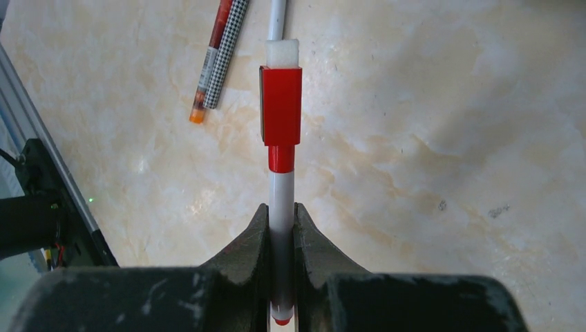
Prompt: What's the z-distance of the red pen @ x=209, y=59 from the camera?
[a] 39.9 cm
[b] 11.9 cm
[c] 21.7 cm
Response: c

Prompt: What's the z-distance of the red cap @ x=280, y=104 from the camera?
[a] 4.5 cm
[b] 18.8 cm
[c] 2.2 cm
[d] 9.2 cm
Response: d

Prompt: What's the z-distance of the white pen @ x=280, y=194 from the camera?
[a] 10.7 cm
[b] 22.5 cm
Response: a

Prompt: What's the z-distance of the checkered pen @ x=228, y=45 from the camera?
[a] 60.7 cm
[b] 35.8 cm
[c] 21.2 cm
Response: c

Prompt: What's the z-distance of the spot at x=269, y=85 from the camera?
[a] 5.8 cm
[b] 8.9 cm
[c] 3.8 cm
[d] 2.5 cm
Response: b

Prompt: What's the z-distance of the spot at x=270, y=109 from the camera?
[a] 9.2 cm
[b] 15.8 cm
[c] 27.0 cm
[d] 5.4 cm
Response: a

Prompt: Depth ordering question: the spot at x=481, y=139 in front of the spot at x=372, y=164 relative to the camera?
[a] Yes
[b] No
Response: a

